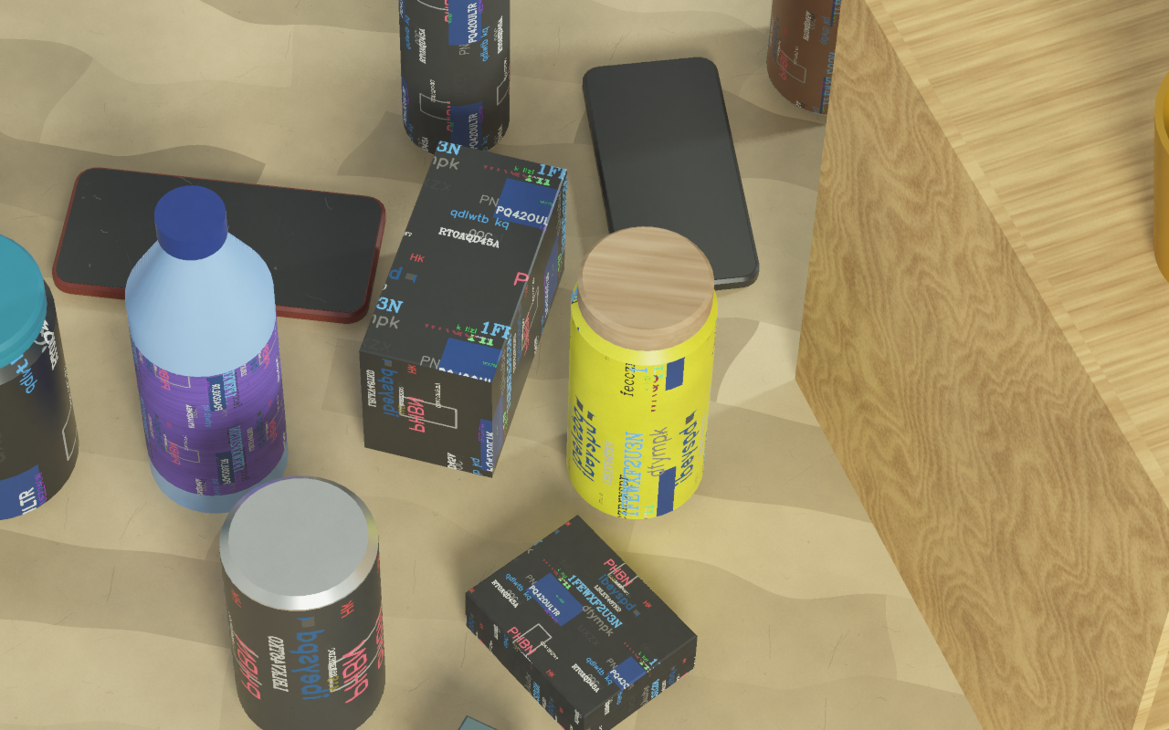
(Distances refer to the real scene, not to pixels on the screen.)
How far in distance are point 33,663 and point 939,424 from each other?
0.42m

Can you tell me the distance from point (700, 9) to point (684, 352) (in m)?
0.33

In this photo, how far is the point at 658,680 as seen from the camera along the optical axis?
152.1 centimetres

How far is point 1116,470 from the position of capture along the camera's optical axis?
1.28 m

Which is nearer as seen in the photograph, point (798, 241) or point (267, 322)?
point (267, 322)

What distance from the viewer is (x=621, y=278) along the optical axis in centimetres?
148.0

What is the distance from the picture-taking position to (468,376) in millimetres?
1534

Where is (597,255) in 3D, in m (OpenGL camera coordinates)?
(0.006, 0.047, -1.487)

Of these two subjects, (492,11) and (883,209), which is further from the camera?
(492,11)

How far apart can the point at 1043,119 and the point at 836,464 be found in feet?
0.97

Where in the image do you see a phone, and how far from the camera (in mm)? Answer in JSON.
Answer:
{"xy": [277, 222], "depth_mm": 1670}

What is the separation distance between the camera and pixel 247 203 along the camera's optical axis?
1.68 m

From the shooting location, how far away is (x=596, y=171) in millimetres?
1703

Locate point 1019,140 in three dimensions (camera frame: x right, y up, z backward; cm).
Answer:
(17.0, 8.8, -134.7)

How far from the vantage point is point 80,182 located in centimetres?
168.2

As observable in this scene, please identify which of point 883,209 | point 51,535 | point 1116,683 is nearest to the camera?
point 1116,683

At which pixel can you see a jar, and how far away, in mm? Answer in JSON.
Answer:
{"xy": [640, 372], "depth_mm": 1483}

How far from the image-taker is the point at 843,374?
5.119 ft

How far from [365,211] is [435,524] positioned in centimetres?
17.8
